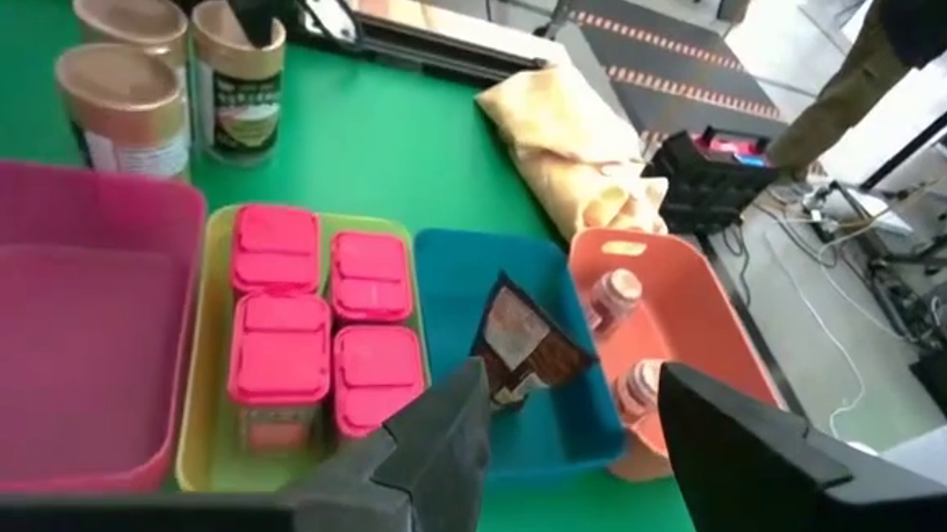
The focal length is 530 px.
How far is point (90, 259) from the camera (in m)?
0.344
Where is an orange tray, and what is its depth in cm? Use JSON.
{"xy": [681, 328], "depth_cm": 50.0}
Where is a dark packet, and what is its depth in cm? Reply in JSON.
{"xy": [532, 356], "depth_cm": 35.6}
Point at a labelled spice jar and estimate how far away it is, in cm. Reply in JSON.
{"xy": [118, 84], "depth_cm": 30.7}
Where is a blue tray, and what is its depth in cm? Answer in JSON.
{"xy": [558, 437], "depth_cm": 40.8}
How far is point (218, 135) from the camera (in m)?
0.410
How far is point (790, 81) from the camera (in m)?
3.957
